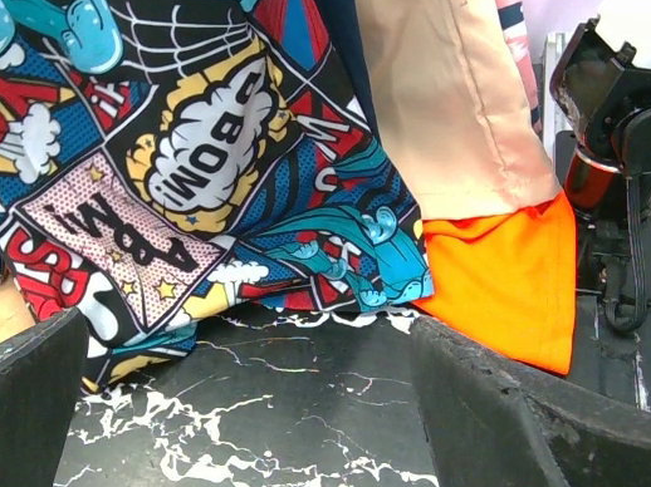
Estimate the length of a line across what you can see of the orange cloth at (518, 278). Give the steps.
Actual size ≈ 10.2 cm
Edges: (432, 271), (574, 284)
Size in pixels = √((574 - 432)² + (284 - 271)²) = 143 px
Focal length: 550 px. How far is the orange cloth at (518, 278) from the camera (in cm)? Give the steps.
Depth = focal length × actual size / size in pixels = 550 × 10.2 / 143 = 39.2 cm
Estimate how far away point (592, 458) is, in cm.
6.9
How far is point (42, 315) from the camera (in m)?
0.425
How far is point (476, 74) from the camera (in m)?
0.410
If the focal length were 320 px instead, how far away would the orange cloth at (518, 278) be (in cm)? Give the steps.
Depth = focal length × actual size / size in pixels = 320 × 10.2 / 143 = 22.8 cm
